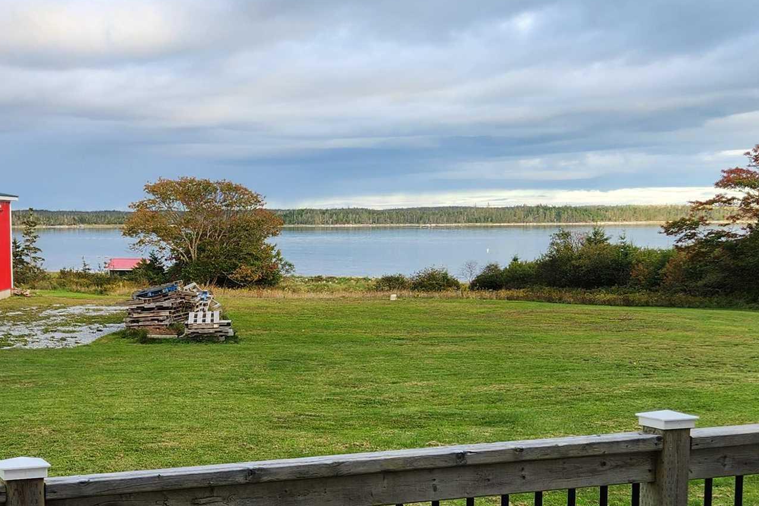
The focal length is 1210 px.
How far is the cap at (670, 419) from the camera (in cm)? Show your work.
Edge pixels: (636, 419), (698, 419)
Actual size: about 17.5 cm
Apparent size = 698 - 636 = 62 px
Depth = focal length * actual size / apparent size = 1210 * 17.5 / 62 = 341.5 cm
